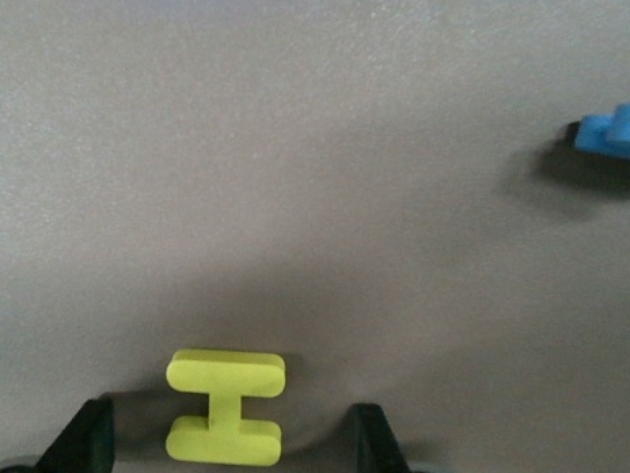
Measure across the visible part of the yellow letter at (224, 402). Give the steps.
True span ~ 3.1 cm
Opposite edges: (221, 464), (227, 351)
Apparent span = sqrt((227 - 221)**2 + (464 - 351)**2) = 113 px
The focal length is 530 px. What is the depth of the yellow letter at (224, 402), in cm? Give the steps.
Distance from the camera = focal length * true span / apparent span = 530 * 3.1 / 113 = 14.5 cm
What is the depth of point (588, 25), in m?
0.129
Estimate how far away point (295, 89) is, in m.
0.135
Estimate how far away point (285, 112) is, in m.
0.136
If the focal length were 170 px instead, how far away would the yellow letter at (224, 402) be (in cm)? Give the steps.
Distance from the camera = focal length * true span / apparent span = 170 * 3.1 / 113 = 4.7 cm
